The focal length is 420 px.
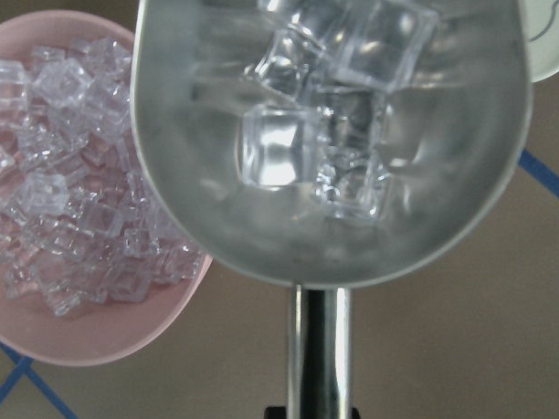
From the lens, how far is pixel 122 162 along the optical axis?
0.274 meters

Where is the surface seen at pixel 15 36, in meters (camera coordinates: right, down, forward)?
(-0.155, -0.102, 0.245)

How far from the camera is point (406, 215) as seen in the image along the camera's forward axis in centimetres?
13.7

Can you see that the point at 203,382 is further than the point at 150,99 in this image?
Yes

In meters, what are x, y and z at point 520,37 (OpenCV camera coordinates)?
(0.080, -0.057, 0.140)

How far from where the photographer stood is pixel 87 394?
36.7cm

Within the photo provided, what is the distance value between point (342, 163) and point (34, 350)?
0.786 feet

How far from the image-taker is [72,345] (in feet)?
0.883

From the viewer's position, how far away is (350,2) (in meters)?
0.140

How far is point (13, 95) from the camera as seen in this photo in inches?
10.32

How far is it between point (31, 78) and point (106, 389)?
25.7 cm

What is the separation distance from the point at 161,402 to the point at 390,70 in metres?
0.324

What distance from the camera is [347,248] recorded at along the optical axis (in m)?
0.130

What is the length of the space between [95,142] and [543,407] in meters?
0.349

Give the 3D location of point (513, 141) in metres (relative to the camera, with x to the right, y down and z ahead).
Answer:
(0.076, -0.022, 0.137)

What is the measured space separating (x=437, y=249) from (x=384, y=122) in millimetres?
47

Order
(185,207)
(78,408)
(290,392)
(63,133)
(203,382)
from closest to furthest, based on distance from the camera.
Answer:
1. (290,392)
2. (185,207)
3. (63,133)
4. (203,382)
5. (78,408)

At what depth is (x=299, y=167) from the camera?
0.139 meters

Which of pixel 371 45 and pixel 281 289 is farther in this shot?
pixel 281 289

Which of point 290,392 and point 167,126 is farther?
point 167,126

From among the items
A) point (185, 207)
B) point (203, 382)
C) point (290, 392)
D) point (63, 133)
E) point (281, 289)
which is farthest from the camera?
point (203, 382)

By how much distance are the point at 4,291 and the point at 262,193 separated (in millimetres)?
244

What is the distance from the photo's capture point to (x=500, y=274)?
0.282 metres
